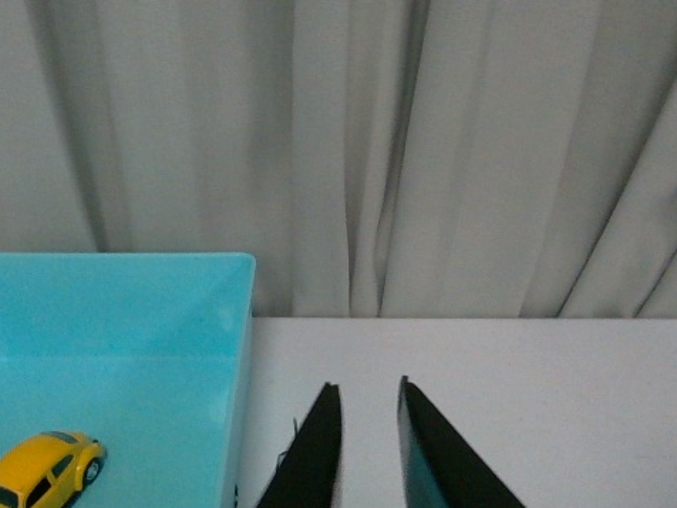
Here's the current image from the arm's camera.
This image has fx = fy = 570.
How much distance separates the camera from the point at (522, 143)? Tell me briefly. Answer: That's 44.8 cm.
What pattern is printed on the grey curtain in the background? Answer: None, the curtain is plain.
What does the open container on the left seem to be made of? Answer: Plastic
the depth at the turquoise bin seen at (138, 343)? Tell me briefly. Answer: The turquoise bin seen at (138, 343) sits about 47.9 cm away.
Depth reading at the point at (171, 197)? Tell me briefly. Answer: Roughly 46.9 cm from the viewpoint.
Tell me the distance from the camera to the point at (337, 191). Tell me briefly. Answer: The depth is 45.2 cm.
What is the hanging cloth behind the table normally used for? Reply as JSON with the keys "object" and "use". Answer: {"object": "curtain", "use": "covering a window or screening off an area"}
